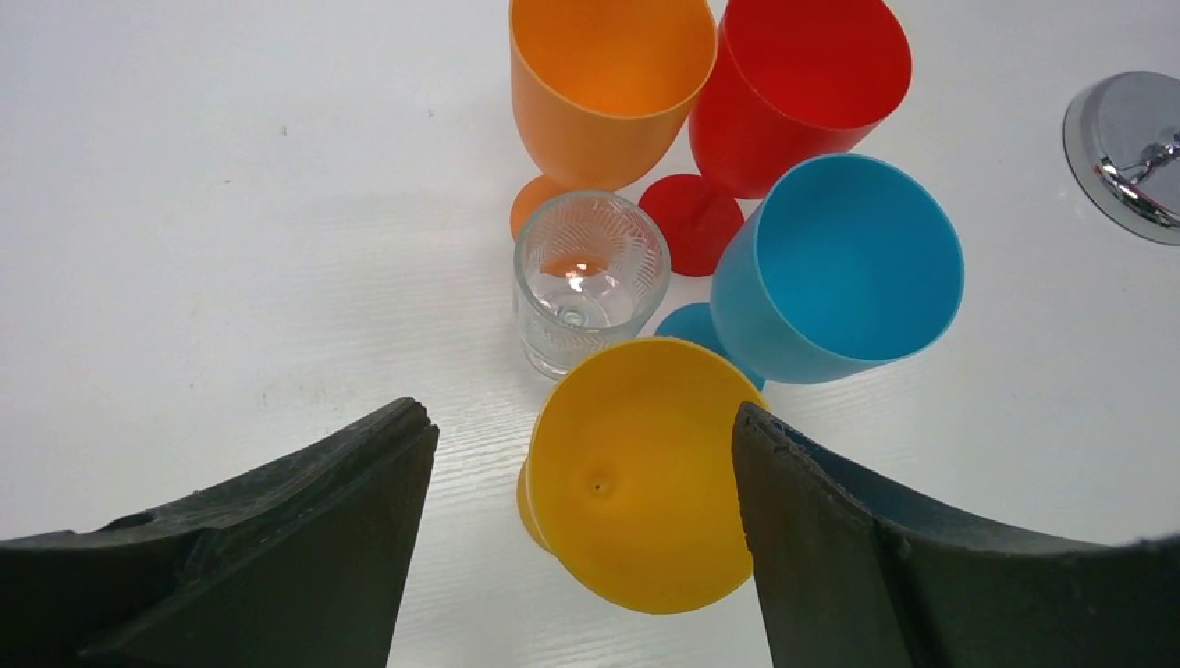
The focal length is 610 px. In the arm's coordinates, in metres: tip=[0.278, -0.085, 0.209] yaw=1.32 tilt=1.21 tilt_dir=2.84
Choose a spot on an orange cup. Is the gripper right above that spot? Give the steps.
Orange cup: at (612, 56)
Spot straight below the gripper: (540, 480)
Offset right in the image: about 0.021 m
Offset up in the image: about 0.187 m
Image right, in the arm's axes = (cos(yaw), sin(yaw)) = (cos(1.32), sin(1.32)) = (0.248, 0.969)
Image up, in the arm's axes = (-sin(yaw), cos(yaw)) = (-0.969, 0.248)
Move = offset right * image right + offset up * image up = 0.021 * (0.248, 0.969) + 0.187 * (-0.969, 0.248) = (-0.176, 0.067) m
Goal = tip + move = (0.278, -0.085) + (-0.176, 0.067) = (0.102, -0.018) m
Distance to move = sqrt((-0.176)^2 + 0.067^2) = 0.188 m
Lined up (within 0.02 m)? 0.188 >= 0.02, so no
